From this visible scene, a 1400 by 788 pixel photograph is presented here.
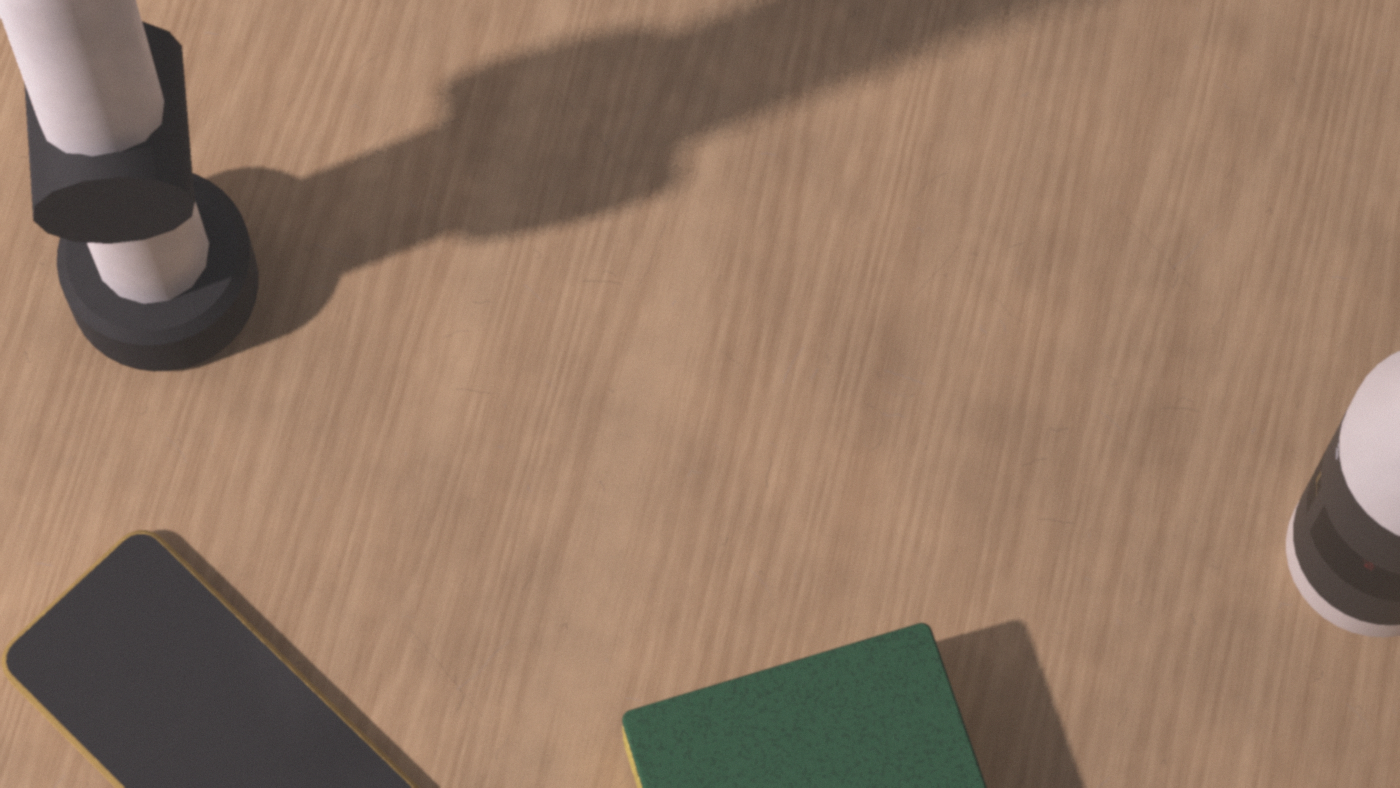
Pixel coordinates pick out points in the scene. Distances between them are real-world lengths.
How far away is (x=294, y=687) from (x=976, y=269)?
0.30m

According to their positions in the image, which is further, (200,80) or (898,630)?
(200,80)

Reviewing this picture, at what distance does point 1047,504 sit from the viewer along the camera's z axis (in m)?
1.26

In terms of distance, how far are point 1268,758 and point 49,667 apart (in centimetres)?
43.5

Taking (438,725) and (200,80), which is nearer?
(438,725)

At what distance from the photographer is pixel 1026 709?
1230mm

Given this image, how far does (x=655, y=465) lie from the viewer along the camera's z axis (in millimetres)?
1261

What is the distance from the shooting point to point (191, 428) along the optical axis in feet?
4.15

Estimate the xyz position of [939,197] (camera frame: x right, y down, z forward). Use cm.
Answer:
(9.0, -7.4, 129.9)

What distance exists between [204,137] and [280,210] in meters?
0.04

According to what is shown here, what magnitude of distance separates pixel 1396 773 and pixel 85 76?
1.705ft

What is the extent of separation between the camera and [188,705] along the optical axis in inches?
48.01

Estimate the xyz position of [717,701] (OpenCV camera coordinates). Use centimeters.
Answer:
(0.6, 10.7, 119.7)

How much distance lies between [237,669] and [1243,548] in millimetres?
366

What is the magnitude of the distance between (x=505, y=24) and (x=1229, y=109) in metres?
0.28

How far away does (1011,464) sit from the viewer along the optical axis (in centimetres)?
126.2

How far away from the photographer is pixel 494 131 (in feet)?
4.29

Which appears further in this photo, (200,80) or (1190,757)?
(200,80)

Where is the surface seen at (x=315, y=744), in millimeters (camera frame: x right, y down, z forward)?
(-136, 124, 1215)

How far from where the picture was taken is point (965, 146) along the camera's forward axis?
4.286ft

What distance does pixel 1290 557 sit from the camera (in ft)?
4.08
